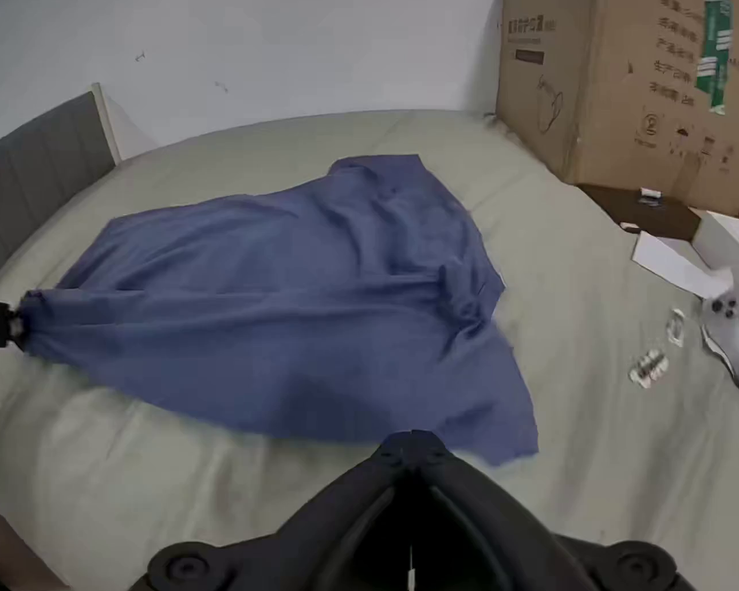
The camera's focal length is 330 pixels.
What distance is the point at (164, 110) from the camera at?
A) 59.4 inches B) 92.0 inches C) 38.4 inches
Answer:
C
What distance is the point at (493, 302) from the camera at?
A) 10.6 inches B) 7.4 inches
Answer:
A
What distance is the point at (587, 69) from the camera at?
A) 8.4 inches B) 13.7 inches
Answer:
B
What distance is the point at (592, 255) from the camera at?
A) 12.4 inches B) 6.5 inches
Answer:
A
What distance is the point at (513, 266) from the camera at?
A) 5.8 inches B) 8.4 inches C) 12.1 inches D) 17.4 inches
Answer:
C
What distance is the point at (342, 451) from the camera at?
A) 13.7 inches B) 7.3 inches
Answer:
B
